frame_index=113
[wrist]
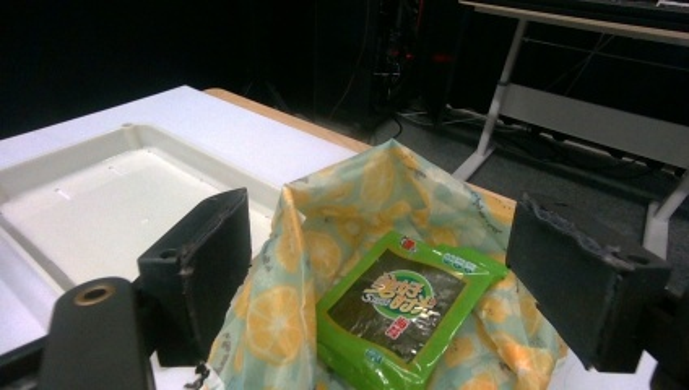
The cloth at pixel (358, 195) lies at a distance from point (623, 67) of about 155.2 cm.
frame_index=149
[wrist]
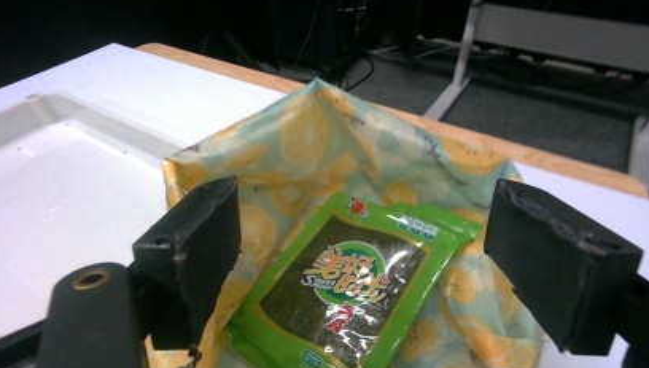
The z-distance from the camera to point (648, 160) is 120.2 cm.
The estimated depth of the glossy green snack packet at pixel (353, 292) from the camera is 22.2 cm.
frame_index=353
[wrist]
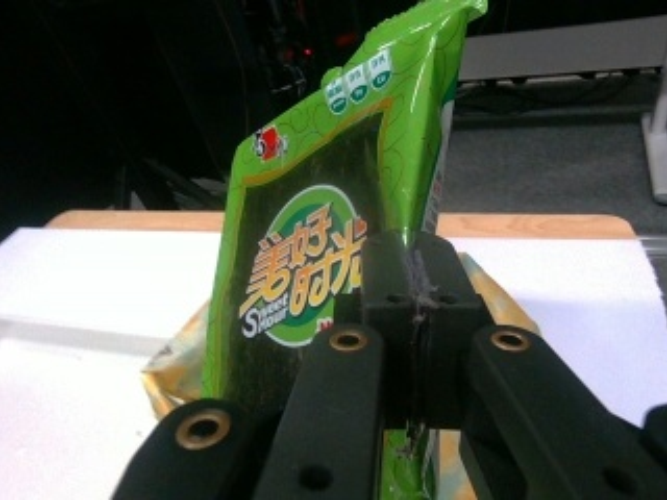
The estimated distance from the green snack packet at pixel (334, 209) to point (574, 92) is 204.0 cm.
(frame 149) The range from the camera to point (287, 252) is 25.5 cm.
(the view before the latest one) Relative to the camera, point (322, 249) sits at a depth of 25.2 cm.
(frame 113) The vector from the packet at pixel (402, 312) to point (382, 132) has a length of 174.8 cm.
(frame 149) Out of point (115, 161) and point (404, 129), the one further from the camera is point (115, 161).
